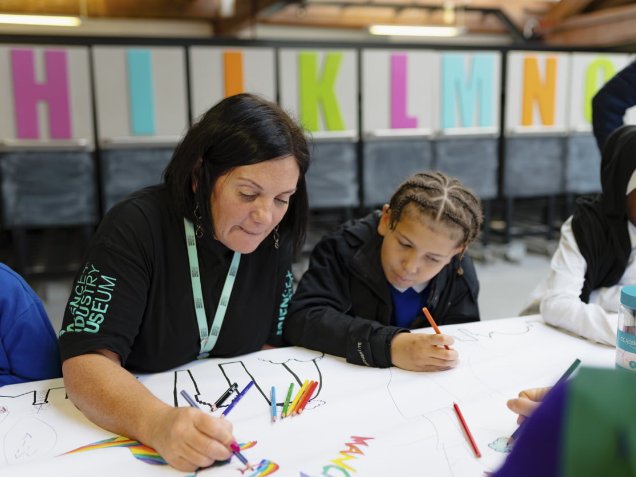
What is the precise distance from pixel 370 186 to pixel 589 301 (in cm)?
284

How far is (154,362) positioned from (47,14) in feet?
19.3

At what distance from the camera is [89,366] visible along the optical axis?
94 centimetres

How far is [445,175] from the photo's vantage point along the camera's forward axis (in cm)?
148

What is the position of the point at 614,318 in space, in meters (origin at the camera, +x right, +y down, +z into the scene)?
(0.72, 0.19, 1.32)

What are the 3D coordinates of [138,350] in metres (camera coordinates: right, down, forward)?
(-0.36, 0.23, 1.13)

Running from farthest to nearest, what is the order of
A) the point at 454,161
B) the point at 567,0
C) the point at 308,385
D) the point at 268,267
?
the point at 567,0 > the point at 454,161 > the point at 268,267 > the point at 308,385

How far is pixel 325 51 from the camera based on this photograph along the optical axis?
162 inches

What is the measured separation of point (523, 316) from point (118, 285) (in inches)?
41.5

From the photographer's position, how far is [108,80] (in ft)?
12.4

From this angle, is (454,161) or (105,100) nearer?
(105,100)

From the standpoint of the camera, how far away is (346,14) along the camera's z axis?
267 inches

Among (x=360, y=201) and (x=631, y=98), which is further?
(x=360, y=201)

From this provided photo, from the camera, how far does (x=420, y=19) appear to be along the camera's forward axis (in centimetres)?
703

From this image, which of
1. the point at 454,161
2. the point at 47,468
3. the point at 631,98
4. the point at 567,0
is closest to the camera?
the point at 47,468

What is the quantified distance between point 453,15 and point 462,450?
7083 mm

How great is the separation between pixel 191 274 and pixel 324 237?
0.48 m

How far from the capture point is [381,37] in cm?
759

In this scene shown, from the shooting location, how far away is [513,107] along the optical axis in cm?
462

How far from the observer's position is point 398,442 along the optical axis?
0.83m

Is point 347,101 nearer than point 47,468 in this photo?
No

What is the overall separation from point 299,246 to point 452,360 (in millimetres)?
455

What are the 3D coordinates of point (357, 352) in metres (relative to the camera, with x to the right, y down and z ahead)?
(0.08, 0.23, 1.14)
